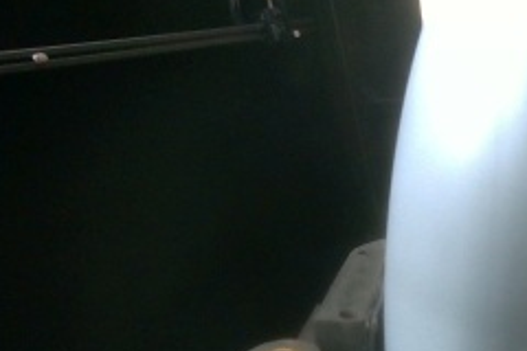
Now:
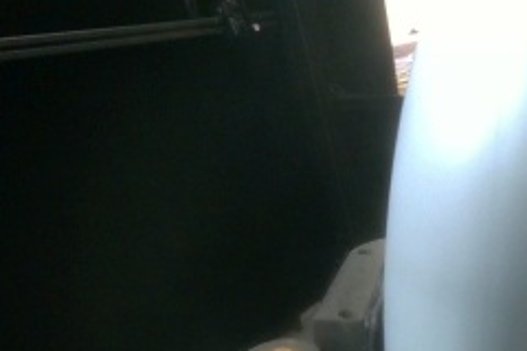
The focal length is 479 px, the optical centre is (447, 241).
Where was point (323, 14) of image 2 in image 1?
[360, 20]
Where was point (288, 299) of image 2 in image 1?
[319, 296]
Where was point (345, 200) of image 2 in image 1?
[376, 201]
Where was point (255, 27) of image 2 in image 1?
[296, 33]
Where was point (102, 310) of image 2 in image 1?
[146, 301]
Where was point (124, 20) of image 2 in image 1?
[174, 27]
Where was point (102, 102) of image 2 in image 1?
[152, 104]
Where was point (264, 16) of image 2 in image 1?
[304, 23]
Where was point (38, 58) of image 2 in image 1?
[97, 63]
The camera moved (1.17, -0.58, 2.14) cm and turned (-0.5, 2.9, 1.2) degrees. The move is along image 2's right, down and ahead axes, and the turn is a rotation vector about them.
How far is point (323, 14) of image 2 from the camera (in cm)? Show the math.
Same point in image 1: (360, 20)
Lens distortion: small
Corrected for the turn = (360, 20) rotated by (0.5, -2.9, -1.2) degrees = (330, 15)
Shift in x = 330 - 323 = 7 px, too small to triangulate
Depth ≈ 127.0 cm
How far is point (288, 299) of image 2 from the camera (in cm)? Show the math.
Same point in image 1: (319, 296)
Lens distortion: small
Corrected for the turn = (319, 296) rotated by (0.5, -2.9, -1.2) degrees = (294, 296)
Shift in x = 294 - 288 = 6 px, too small to triangulate
Depth ≈ 146.0 cm
